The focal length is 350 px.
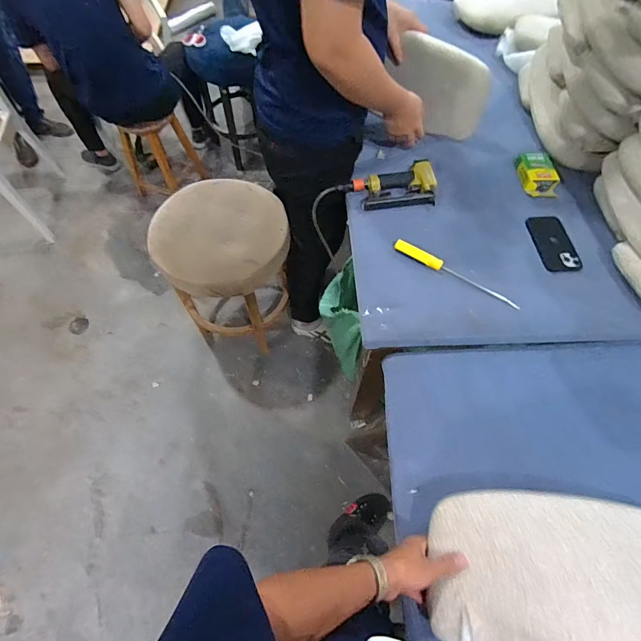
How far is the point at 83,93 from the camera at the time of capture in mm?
1559

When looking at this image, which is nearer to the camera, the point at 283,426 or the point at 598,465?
the point at 598,465

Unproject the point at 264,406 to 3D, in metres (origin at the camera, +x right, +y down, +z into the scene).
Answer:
(-0.238, 0.364, 1.463)

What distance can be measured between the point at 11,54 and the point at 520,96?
8.443ft

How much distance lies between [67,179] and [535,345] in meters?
2.49

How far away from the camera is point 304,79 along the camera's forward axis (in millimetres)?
855

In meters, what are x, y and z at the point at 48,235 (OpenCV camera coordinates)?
(-1.429, -0.443, 1.836)

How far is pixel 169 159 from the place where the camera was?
198.7 cm

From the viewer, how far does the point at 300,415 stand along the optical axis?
4.733ft

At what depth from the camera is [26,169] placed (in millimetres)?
2144

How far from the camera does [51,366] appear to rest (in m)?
1.52

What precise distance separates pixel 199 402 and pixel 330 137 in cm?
111.7

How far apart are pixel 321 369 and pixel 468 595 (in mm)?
1069

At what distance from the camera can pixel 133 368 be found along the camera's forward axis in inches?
60.26

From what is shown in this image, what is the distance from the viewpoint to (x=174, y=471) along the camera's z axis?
4.365ft

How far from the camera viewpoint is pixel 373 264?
82.6cm

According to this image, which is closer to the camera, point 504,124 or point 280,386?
point 504,124

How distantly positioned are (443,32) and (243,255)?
130.8 cm

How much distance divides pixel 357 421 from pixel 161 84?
1.70 meters

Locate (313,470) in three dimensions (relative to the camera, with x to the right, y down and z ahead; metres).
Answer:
(-0.031, 0.578, 1.335)

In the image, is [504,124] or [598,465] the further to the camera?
[504,124]

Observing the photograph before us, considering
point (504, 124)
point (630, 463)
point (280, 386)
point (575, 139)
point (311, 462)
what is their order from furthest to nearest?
point (280, 386) → point (311, 462) → point (504, 124) → point (575, 139) → point (630, 463)

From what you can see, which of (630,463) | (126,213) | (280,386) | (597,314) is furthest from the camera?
(126,213)
